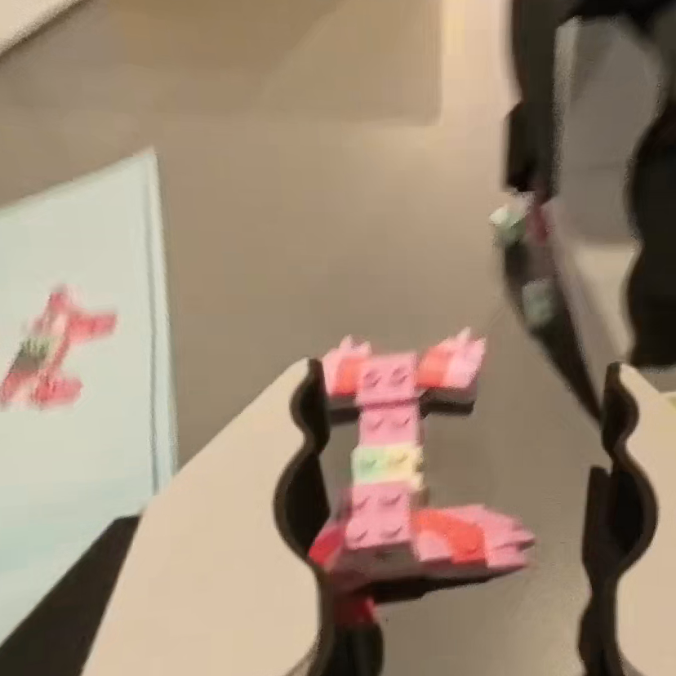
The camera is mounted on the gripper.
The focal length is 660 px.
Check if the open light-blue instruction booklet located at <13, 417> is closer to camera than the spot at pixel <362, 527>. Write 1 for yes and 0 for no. 0
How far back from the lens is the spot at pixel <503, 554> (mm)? Maybe 156 mm.
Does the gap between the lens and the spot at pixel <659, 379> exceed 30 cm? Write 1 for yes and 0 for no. 0
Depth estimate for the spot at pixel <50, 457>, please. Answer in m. 0.236 m, roughly.
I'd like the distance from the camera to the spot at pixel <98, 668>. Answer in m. Roughly 0.073 m from the viewpoint.
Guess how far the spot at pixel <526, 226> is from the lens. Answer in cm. Somewhere near 23.0 cm.
